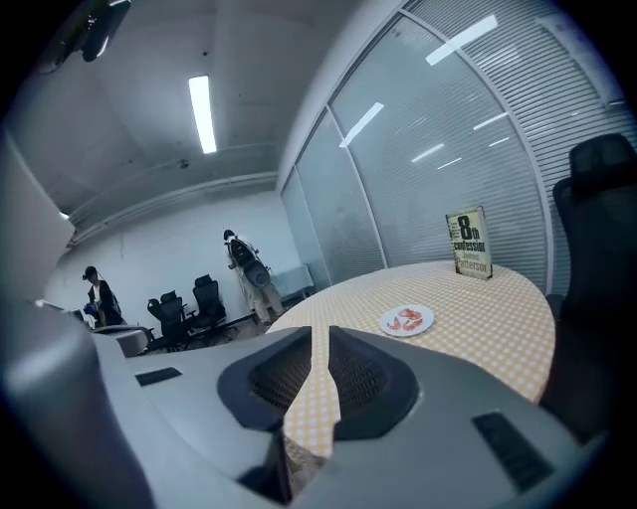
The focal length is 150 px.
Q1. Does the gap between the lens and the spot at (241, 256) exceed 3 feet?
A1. Yes

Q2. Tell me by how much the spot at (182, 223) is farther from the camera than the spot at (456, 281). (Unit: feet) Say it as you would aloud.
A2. Six feet

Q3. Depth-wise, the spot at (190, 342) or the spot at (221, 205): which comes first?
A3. The spot at (190, 342)

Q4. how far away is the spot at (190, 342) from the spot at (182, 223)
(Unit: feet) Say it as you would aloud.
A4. Eight feet

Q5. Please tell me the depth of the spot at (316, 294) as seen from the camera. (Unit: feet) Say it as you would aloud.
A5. Three feet

